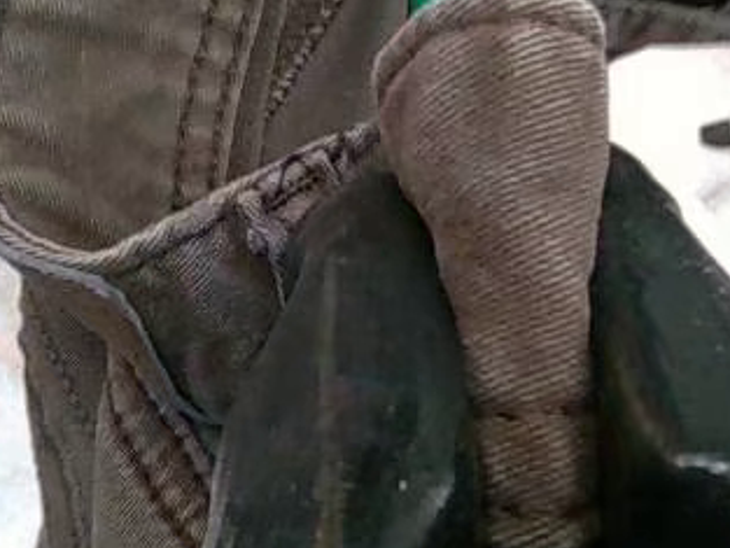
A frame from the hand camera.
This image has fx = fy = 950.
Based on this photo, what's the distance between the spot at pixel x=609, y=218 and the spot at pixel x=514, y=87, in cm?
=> Around 1.2 centimetres
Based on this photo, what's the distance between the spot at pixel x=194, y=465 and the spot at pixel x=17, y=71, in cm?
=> Around 4.7 centimetres
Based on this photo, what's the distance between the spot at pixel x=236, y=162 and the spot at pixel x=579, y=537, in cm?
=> Around 7.3 centimetres
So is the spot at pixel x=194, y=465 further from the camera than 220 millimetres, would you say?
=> No
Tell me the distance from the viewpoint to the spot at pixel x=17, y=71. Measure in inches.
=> Around 4.1 inches
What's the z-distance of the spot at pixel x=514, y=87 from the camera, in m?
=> Around 0.063 metres
